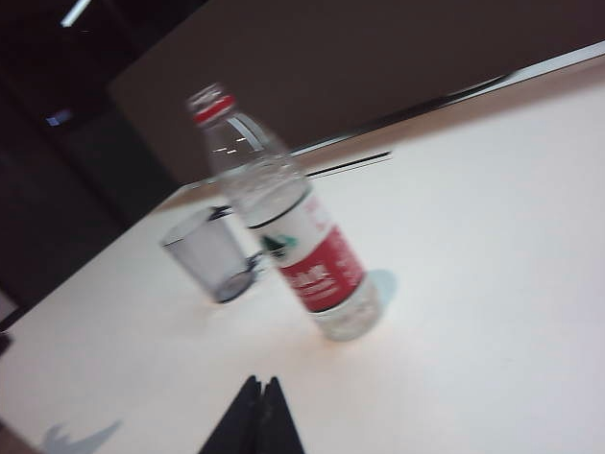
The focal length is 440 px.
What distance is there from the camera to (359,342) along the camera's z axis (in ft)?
1.19

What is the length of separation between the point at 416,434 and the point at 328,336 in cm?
12.8

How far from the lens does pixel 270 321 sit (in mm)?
467

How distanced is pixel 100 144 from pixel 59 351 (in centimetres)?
316.7

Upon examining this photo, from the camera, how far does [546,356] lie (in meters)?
0.27

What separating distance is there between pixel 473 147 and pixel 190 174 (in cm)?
90.5

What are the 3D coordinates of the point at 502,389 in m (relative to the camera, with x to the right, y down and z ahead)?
(0.120, 0.098, 0.263)

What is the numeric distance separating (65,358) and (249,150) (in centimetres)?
56.9

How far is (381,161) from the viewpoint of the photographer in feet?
2.23

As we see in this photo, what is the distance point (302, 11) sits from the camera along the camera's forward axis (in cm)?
74.7

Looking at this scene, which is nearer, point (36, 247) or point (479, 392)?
point (479, 392)

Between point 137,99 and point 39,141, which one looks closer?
point 137,99

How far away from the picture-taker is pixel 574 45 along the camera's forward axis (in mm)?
580

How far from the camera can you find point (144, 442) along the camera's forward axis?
0.41 metres

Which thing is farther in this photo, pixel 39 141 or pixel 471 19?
pixel 39 141

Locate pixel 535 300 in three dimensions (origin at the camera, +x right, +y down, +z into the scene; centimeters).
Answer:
(16.2, 5.2, 30.5)

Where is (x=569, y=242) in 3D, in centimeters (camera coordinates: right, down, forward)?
(20.4, 1.2, 33.3)

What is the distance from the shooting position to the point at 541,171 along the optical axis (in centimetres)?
43.2

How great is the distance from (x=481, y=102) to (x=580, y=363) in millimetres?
508

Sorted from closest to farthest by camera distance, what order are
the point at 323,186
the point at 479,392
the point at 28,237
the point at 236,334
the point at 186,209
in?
the point at 479,392 → the point at 236,334 → the point at 323,186 → the point at 186,209 → the point at 28,237

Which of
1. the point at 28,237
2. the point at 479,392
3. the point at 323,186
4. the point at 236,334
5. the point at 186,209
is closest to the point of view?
the point at 479,392

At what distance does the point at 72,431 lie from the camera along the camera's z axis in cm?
49.2

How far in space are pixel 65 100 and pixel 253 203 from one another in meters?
3.68
